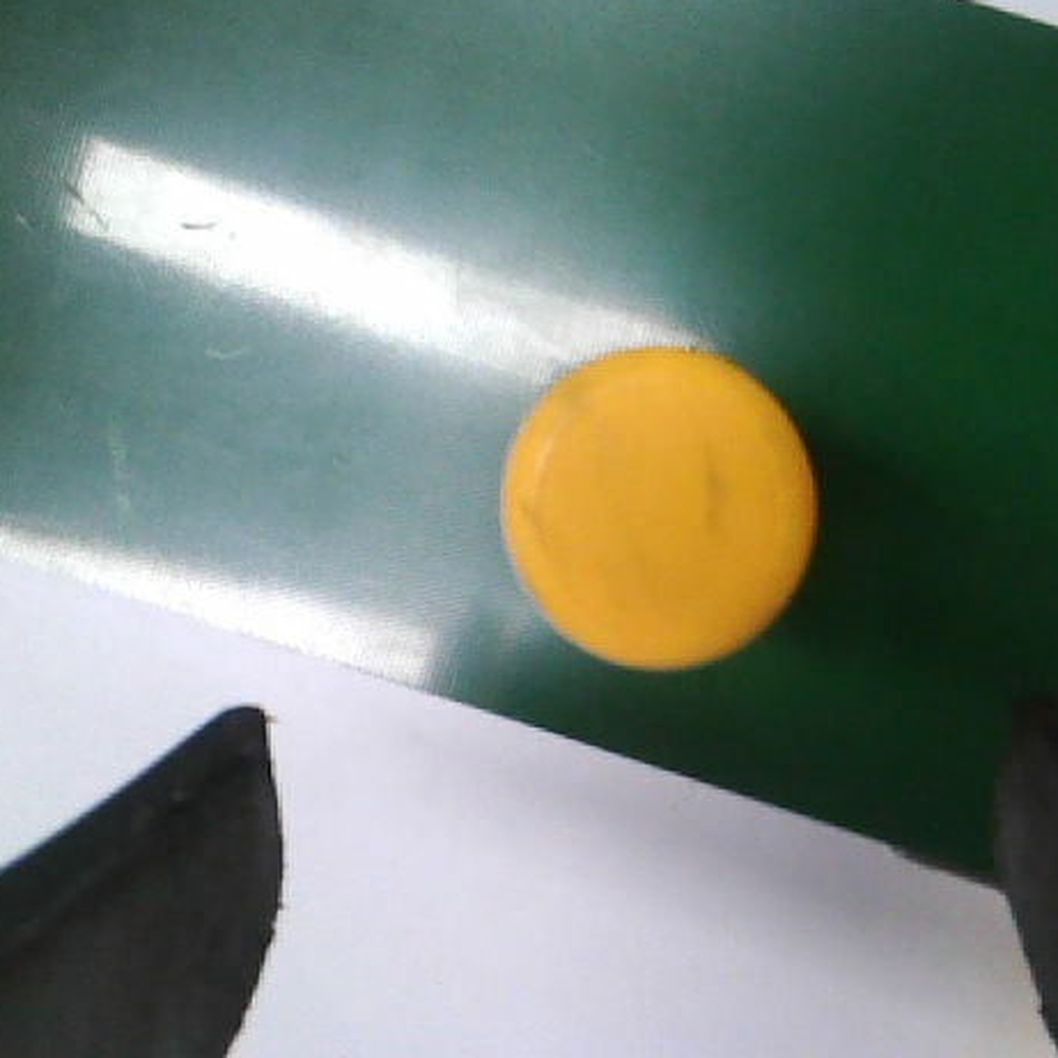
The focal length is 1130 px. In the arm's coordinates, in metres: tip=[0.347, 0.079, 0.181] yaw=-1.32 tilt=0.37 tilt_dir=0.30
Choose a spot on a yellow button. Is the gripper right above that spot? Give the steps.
Yellow button: at (657, 483)
Going straight down, the gripper lands at: (672, 656)
Offset right in the picture ≈ -0.001 m
Offset up in the picture ≈ 0.032 m
Picture right, in the arm's axes = (cos(yaw), sin(yaw)) = (cos(-1.32), sin(-1.32)) = (0.248, -0.969)
Picture up, in the arm's axes = (-sin(yaw), cos(yaw)) = (0.969, 0.248)
Move = offset right × picture right + offset up × picture up = -0.001 × (0.248, -0.969) + 0.032 × (0.969, 0.248) = (0.031, 0.009) m
Goal = tip + move = (0.347, 0.079) + (0.031, 0.009) = (0.378, 0.088) m
Length of the move = √(0.031² + 0.009²) = 0.032 m
Lined up (within 0.02 m)? 0.032 ≥ 0.02, so no
